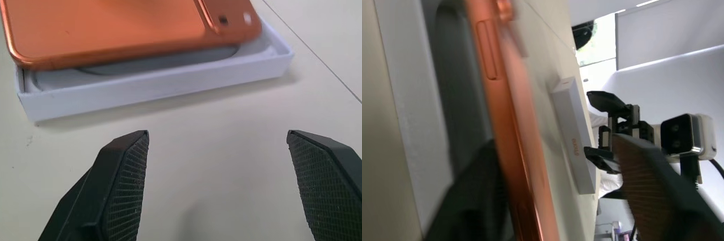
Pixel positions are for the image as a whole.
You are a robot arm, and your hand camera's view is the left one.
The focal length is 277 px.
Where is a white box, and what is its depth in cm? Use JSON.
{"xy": [157, 83], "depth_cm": 17.3}
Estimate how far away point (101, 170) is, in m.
0.07
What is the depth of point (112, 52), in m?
0.16
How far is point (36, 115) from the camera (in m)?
0.15
